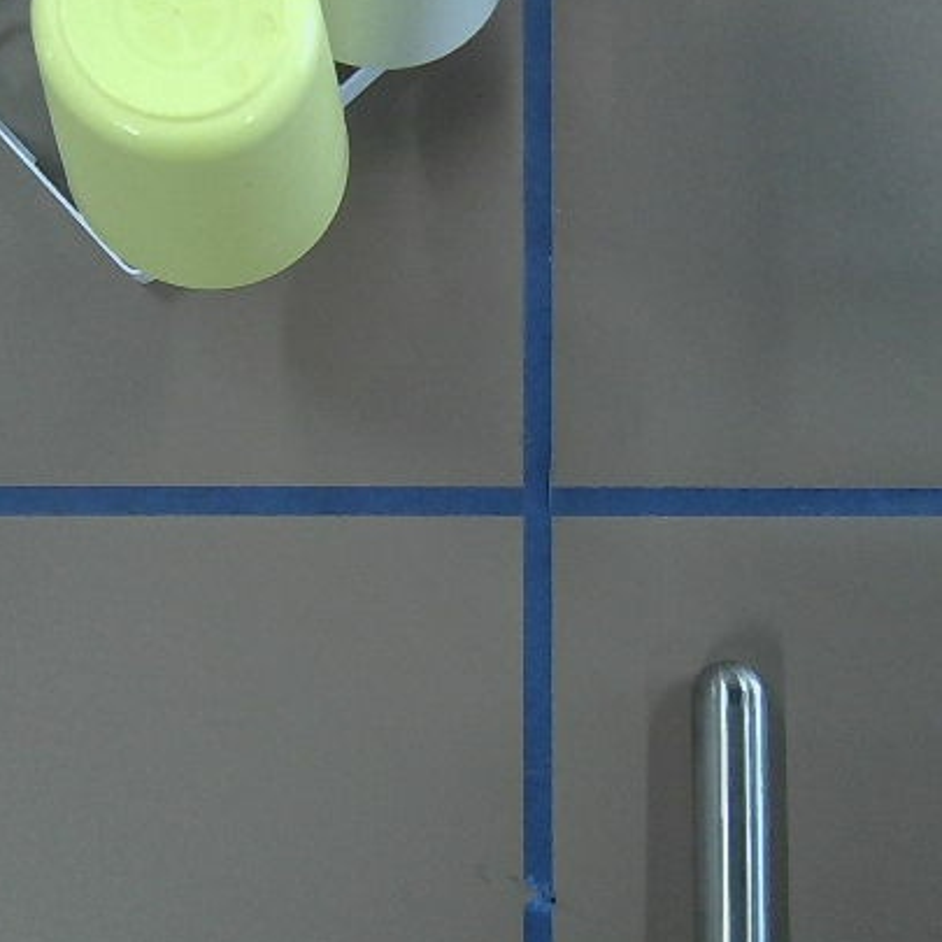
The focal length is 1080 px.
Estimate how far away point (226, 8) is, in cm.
21.4
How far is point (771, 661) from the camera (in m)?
0.38
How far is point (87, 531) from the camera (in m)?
0.37
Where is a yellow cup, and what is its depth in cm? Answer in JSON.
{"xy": [184, 59], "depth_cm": 21.3}
